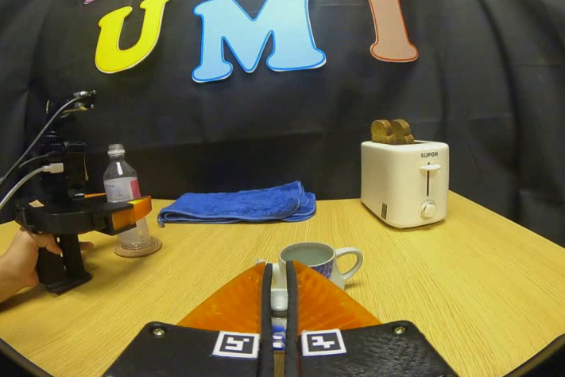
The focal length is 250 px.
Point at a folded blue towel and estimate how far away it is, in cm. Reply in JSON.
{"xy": [239, 206], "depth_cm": 53.5}
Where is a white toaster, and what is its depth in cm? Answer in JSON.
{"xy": [404, 182], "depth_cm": 38.0}
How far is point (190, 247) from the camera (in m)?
0.39
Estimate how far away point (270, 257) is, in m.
0.35
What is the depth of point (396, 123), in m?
0.47
